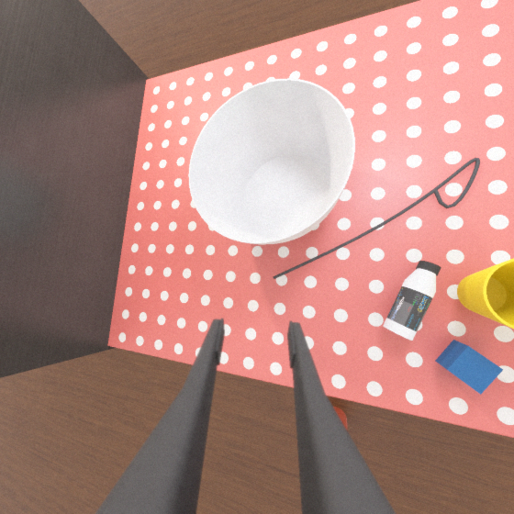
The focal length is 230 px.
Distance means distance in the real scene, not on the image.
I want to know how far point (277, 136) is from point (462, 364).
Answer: About 47.7 cm
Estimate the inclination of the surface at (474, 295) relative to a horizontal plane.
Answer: About 82 degrees
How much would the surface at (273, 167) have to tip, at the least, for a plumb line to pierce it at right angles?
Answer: About 0 degrees
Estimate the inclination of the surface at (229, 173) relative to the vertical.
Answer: About 16 degrees
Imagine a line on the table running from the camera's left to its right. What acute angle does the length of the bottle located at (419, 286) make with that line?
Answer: About 64 degrees
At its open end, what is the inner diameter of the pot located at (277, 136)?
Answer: About 25.3 cm
